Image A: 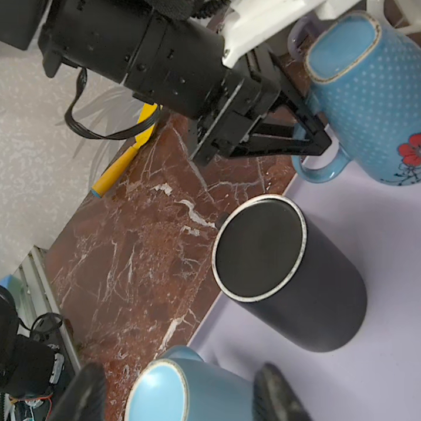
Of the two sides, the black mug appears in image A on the right.
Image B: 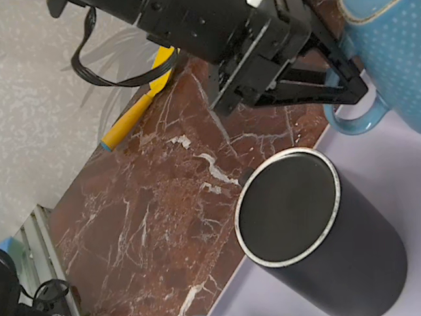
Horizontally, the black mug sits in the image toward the right.
